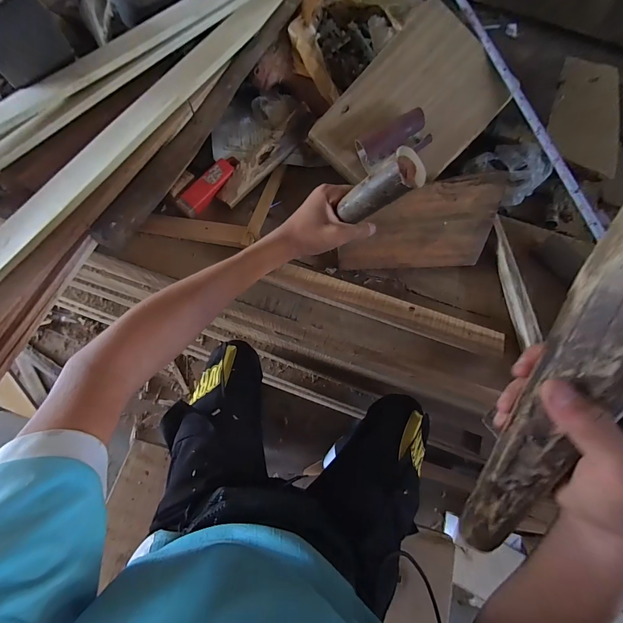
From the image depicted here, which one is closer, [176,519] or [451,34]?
[176,519]

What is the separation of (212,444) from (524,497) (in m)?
0.40

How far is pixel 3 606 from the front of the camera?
5.12 inches

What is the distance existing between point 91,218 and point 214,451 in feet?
1.20

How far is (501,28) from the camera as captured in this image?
1.915 ft

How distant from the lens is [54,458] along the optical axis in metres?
0.18

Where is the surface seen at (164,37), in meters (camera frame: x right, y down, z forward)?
(-0.218, -0.406, 0.478)

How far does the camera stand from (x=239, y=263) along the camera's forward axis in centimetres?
31.0

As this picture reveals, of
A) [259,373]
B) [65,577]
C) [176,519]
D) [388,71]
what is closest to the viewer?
[65,577]

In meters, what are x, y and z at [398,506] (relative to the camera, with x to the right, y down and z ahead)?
(0.128, 0.287, 0.474)

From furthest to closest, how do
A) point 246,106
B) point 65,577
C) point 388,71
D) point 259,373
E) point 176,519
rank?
point 259,373 > point 246,106 > point 388,71 > point 176,519 > point 65,577

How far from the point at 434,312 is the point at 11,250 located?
21.50 inches

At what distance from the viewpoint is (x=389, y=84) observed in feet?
1.58

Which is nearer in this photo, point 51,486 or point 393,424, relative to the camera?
point 51,486

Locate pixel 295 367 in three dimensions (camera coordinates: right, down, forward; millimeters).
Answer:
(-38, 133, 761)

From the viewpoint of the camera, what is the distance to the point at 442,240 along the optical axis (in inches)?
18.91

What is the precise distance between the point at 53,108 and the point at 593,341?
672 millimetres

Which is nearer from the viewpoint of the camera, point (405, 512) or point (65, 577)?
point (65, 577)

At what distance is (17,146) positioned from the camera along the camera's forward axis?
461 millimetres

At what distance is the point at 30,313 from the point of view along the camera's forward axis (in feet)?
1.44

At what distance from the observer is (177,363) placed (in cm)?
102.1

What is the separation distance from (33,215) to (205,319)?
11.79 inches

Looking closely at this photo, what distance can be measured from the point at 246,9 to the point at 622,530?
2.341 feet
